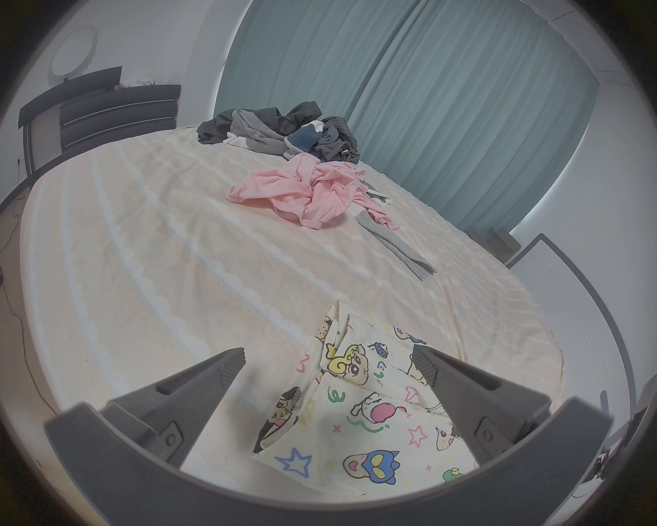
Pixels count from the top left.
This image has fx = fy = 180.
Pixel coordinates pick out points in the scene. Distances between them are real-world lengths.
The vector from the spot at pixel (288,283) to the spot at pixel (376,261) has a length of 0.184 meters.
The vector from the spot at pixel (452,241) to the spot at pixel (356,298) has a length of 0.785 meters.
The vector from the spot at pixel (302,158) to the spot at pixel (294,409) has a length of 0.416 meters.
Depth-wise, the spot at pixel (288,283) exceeds the spot at pixel (294,409) by 0.100 meters.
